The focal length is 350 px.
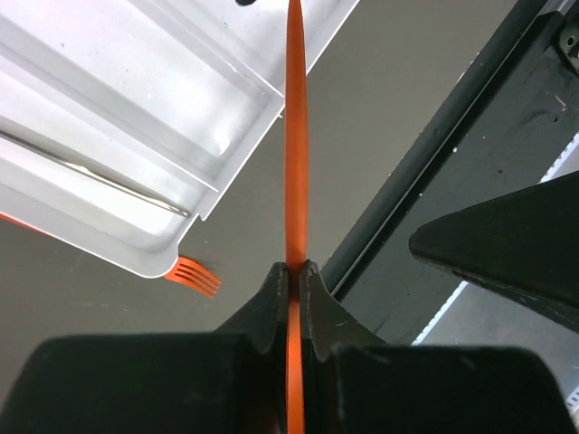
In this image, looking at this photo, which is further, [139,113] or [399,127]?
[399,127]

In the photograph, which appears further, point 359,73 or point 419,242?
point 359,73

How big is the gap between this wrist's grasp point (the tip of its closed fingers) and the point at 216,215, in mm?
157

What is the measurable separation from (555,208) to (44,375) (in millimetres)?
106

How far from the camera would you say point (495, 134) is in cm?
34.3

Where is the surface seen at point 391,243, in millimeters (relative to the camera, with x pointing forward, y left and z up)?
(351, -96, -26)

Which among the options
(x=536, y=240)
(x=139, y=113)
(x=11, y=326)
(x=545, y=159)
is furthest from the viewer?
(x=545, y=159)

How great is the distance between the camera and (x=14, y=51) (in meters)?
0.214

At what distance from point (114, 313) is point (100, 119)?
15.7 centimetres

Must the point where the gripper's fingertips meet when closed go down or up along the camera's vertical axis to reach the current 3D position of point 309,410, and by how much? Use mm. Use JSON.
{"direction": "down", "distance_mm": 17}

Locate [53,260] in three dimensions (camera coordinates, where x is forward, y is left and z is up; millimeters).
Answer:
(265, 182, -33)

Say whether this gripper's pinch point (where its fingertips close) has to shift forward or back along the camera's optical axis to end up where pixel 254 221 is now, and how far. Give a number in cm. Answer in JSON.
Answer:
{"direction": "forward", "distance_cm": 15.4}

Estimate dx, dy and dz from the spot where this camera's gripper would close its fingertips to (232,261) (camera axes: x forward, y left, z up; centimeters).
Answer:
(16.0, 5.4, -1.9)

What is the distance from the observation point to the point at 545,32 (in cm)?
32.2

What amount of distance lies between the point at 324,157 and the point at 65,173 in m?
0.195

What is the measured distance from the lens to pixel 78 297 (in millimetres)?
280

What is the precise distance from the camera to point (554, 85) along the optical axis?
341 millimetres

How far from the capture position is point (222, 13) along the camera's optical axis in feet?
0.787

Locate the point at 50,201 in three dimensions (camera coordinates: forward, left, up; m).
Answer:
(0.248, 0.173, 0.012)

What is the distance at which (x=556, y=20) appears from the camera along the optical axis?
32.1 centimetres

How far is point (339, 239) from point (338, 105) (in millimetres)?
121

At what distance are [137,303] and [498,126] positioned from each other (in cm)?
37.1

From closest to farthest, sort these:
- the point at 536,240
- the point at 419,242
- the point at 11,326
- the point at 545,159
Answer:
the point at 536,240 → the point at 419,242 → the point at 11,326 → the point at 545,159

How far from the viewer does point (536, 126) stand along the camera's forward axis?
1.153 ft

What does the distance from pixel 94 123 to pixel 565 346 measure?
0.632 meters

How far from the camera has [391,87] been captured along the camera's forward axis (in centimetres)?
29.7

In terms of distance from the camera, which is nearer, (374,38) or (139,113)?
(139,113)
